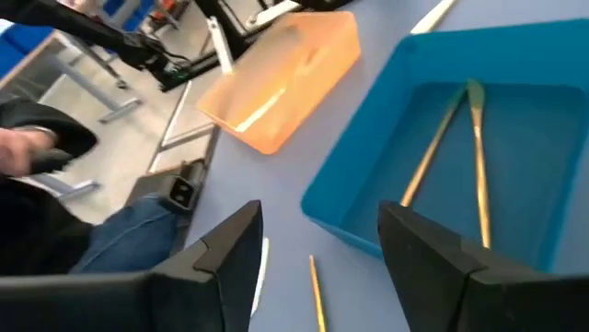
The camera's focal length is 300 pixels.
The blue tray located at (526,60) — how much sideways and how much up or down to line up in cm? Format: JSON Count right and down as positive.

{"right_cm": 22.7, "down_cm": -4.8}

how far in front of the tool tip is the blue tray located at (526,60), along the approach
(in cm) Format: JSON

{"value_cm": 22.1}

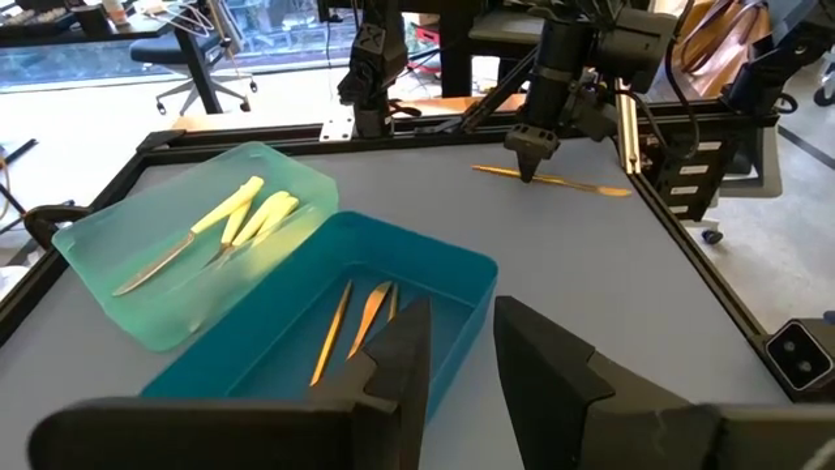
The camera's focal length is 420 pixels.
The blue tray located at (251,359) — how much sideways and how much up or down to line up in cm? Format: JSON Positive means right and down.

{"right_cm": -16.4, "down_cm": 17.6}

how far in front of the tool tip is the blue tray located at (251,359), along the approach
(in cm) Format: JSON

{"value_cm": 22.2}

